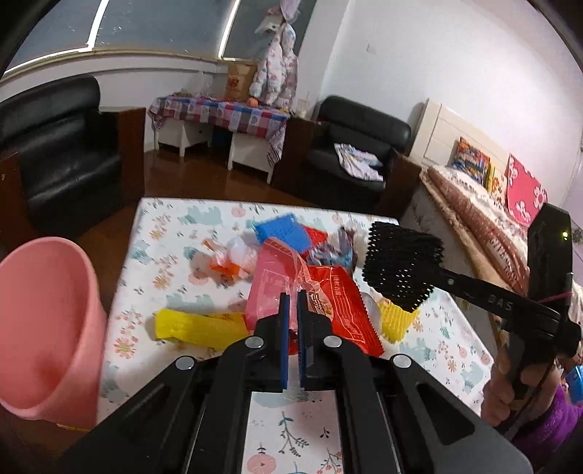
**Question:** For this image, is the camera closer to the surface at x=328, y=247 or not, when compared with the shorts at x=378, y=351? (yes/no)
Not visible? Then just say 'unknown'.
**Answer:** unknown

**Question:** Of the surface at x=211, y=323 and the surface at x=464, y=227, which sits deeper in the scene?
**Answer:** the surface at x=464, y=227

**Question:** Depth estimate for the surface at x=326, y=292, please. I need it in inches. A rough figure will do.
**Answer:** 6 inches

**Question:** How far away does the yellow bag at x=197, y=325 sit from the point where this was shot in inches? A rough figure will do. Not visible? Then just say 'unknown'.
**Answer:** 7 inches

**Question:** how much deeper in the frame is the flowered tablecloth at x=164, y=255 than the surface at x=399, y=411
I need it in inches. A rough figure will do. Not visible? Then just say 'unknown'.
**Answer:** 8 inches

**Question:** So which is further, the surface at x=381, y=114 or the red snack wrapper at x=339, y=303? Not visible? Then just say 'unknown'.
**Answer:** the surface at x=381, y=114

